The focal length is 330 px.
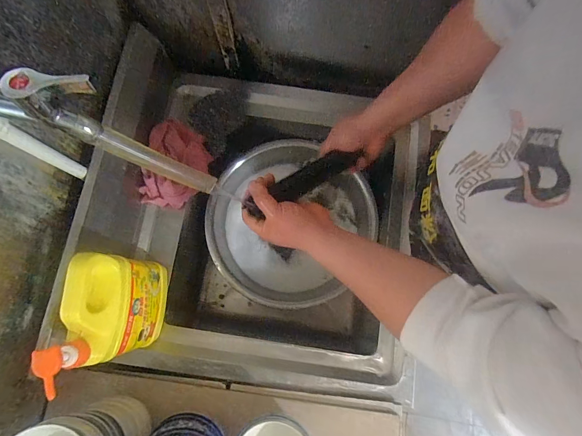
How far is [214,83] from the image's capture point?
0.693 meters

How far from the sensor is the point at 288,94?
2.331 ft

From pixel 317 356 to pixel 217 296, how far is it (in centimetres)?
34.0

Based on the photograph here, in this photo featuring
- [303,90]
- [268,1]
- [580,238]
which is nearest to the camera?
[580,238]

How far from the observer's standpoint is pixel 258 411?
0.556 metres

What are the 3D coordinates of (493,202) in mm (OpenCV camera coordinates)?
(172, -13, 275)

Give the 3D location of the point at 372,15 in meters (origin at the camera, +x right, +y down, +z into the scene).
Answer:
(0.147, -0.367, 0.589)

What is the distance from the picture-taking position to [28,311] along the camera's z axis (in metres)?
0.488

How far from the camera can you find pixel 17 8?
1.322 feet

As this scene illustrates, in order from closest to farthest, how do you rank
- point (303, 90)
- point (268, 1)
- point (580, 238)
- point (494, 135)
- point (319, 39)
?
point (580, 238)
point (494, 135)
point (268, 1)
point (319, 39)
point (303, 90)

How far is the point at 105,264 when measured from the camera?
1.449 ft

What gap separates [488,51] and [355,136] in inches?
8.28

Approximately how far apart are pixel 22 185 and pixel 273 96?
47.5 centimetres

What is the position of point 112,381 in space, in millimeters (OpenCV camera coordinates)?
(-300, 275, 546)

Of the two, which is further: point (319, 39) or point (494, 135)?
point (319, 39)

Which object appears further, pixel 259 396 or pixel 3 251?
pixel 259 396

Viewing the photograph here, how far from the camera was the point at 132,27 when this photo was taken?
59.5 centimetres

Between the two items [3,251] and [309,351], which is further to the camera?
[309,351]

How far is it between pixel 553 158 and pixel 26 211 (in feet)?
2.007

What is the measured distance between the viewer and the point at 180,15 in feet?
1.979

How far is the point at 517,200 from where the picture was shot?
256mm

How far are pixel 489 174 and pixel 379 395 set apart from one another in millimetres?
445

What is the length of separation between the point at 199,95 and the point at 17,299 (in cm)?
48.5
